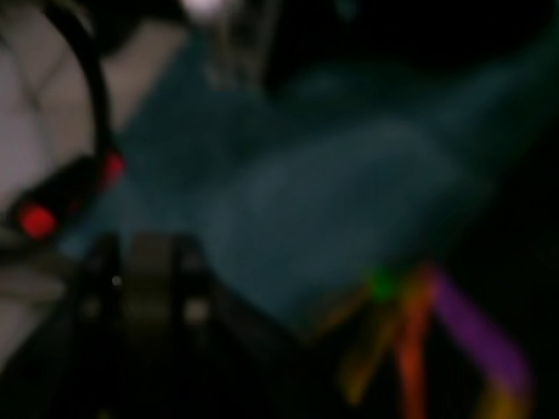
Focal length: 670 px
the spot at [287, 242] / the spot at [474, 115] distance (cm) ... 9
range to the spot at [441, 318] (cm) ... 22
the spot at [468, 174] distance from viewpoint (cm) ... 26
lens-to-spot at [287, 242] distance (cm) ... 30
